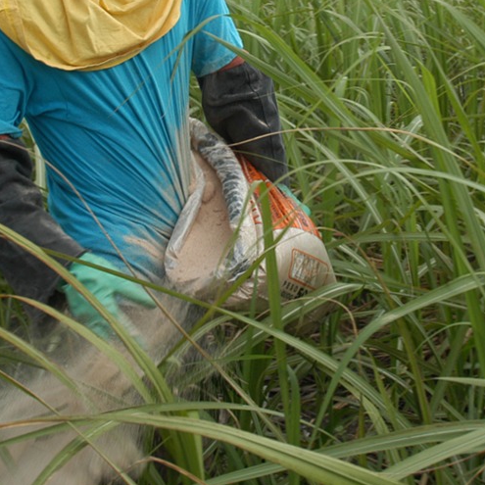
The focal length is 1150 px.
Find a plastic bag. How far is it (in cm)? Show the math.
Position in the image: (241, 234)
Endpoints: (191, 121), (291, 298)
Apparent size = sqrt((291 - 191)^2 + (298 - 121)^2) = 203 px
Real size: about 35.2 cm
Distance = focal length * real size / apparent size = 1150 * 35.2 / 203 = 199.4 cm
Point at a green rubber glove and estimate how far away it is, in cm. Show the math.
Position in the image: (102, 294)
Endpoints: (71, 283), (152, 308)
Apparent size = sqrt((152 - 71)^2 + (308 - 283)^2) = 85 px
Real size: about 14.3 cm
Distance = focal length * real size / apparent size = 1150 * 14.3 / 85 = 193.5 cm
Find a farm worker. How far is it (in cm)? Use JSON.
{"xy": [95, 72], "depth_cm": 203.8}
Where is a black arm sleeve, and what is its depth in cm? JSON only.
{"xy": [8, 207], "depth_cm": 192.3}
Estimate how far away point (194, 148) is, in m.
2.240
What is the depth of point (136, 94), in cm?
210.0
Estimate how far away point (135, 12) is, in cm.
206.0
